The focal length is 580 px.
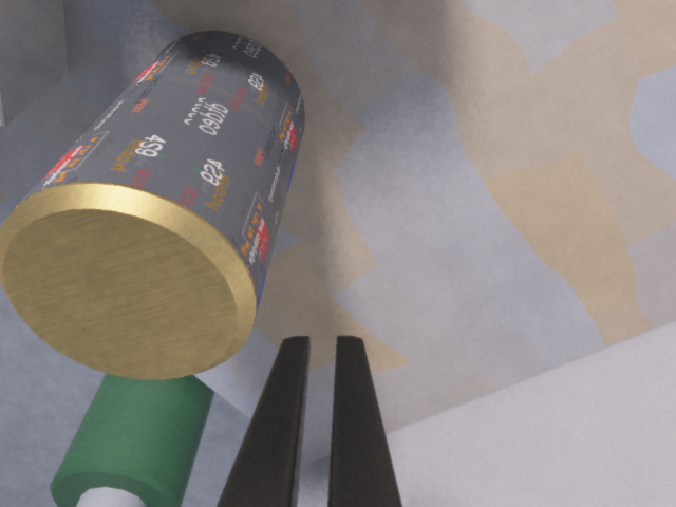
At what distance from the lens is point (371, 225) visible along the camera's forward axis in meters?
0.277

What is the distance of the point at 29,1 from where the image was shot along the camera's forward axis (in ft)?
0.653

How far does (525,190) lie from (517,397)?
135 millimetres

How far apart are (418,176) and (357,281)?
0.068m

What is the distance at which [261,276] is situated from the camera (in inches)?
6.15

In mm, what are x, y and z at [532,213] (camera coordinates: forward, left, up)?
(266, -91, 19)

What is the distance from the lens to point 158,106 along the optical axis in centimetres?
16.5

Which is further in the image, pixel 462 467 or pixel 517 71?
pixel 462 467

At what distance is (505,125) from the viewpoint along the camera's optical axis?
0.241 meters

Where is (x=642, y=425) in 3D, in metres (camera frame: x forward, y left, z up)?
(0.274, -0.148, -0.083)

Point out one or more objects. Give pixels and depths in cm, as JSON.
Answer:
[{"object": "can", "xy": [162, 214], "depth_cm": 13.3}]

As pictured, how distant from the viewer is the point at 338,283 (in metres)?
0.300

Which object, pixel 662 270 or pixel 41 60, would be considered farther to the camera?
pixel 662 270

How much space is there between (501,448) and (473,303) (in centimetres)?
8.4

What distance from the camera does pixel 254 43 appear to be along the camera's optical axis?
8.68 inches

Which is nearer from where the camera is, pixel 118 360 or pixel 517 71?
pixel 118 360

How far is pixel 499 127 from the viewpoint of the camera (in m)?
0.241
